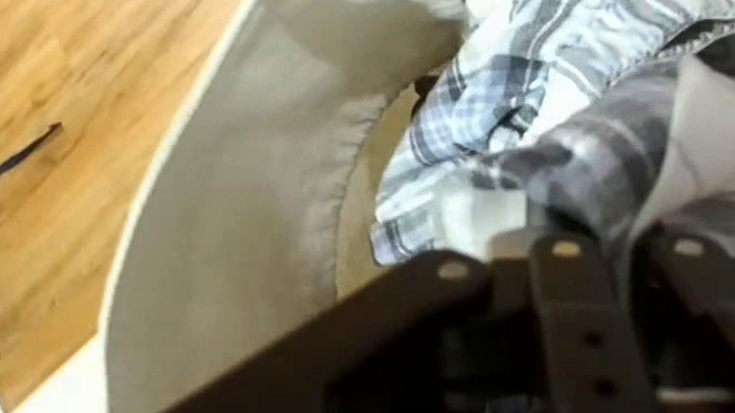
Looking through the camera, pixel (55, 199) is about 1.67 m away.
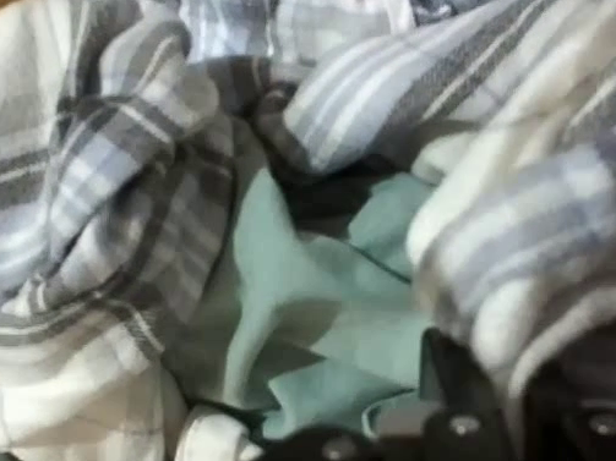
Looking through the camera, pixel (65, 67) is about 0.25 m away.
